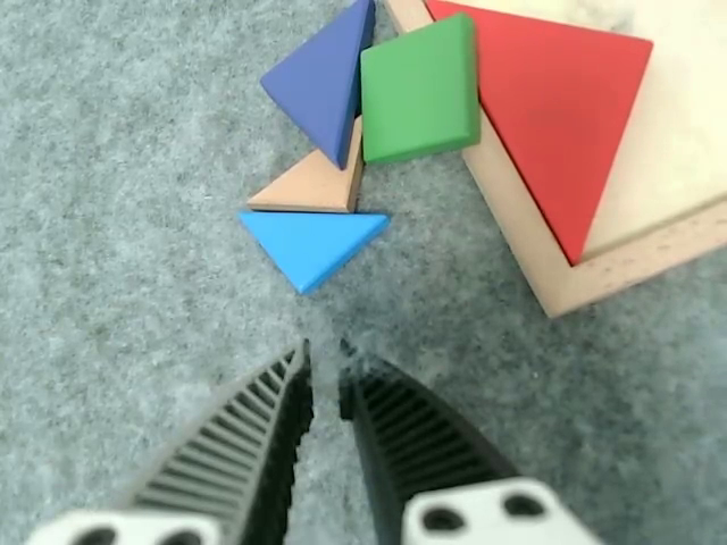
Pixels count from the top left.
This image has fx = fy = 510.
**Camera distance of pixel 348,151? No need to be exact.**
16 cm

**What distance is pixel 352,200 from the camera at? No need to be exact.**
16 cm

**Compare the depth of pixel 575,499 and pixel 41,452; which is closer to the camera?**
pixel 575,499

**Check whether the distance from the camera to pixel 324,143 is below 6 cm. Write 1 for yes and 0 for no.**
0

**From where this photo was taken, how far away is pixel 233,241? No need to be exact.**
17 cm

**How far does the camera sit from pixel 701,162? No need to be exact.**
14 cm

